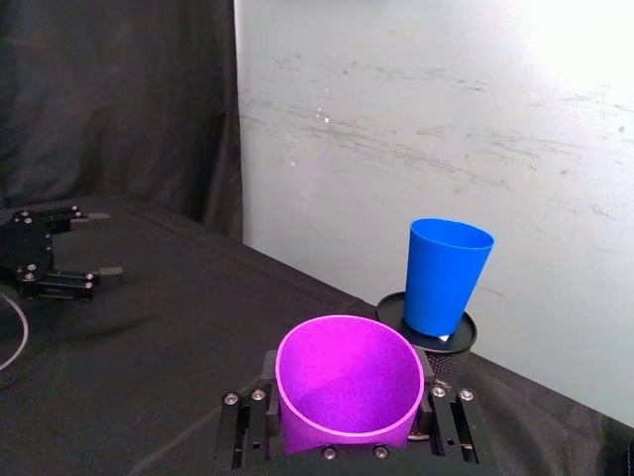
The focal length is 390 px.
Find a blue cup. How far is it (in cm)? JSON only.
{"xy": [450, 252], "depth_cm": 27.3}
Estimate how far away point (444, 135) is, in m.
0.669
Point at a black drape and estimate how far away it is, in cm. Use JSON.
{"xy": [120, 89], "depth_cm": 74.3}
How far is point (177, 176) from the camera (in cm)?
89.5
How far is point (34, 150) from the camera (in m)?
0.688
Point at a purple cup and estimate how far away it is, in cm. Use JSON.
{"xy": [349, 372], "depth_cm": 16.5}
